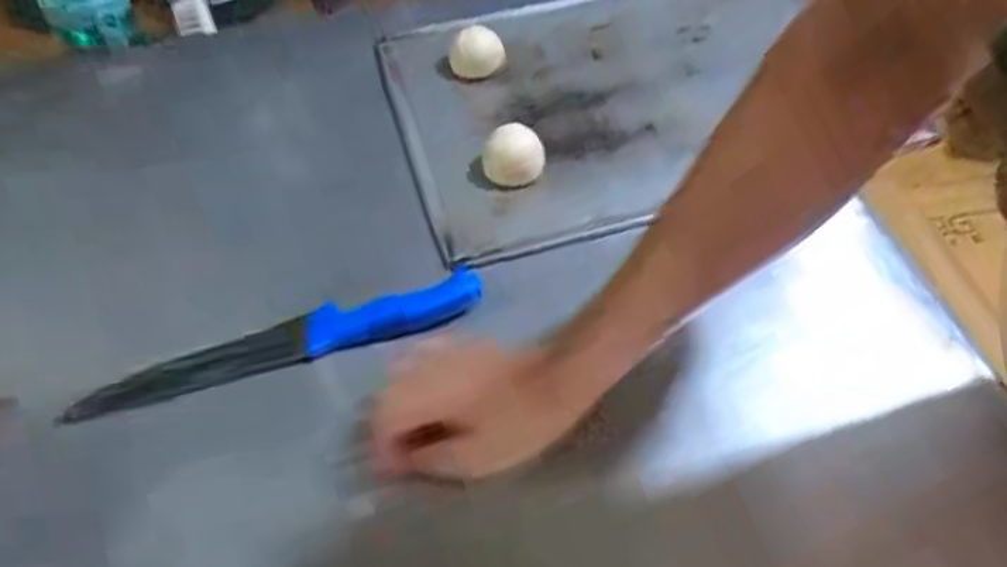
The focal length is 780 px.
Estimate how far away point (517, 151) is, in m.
0.658
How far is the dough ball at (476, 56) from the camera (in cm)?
77.0
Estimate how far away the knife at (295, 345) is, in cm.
57.7
